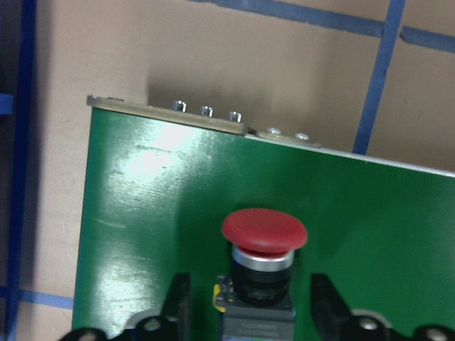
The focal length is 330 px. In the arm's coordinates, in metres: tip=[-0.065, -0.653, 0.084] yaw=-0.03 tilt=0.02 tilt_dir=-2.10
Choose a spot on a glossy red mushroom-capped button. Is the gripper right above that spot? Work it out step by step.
Glossy red mushroom-capped button: pixel (258, 230)
Where the gripper would land: (254, 289)
Offset right in the image ≈ 0.001 m
Offset up in the image ≈ 0.031 m
Image right, in the arm's axes = (cos(yaw), sin(yaw)) = (cos(-0.03), sin(-0.03)) = (1.000, -0.030)
Image up, in the arm's axes = (-sin(yaw), cos(yaw)) = (0.030, 1.000)
Move = offset right × image right + offset up × image up = 0.001 × (1.000, -0.030) + 0.031 × (0.030, 1.000) = (0.002, 0.031) m
Goal = tip + move = (-0.065, -0.653) + (0.002, 0.031) = (-0.063, -0.622) m
Length of the move = √(0.002² + 0.031²) = 0.031 m
Lined up (within 0.02 m)? 0.031 ≥ 0.02, so no
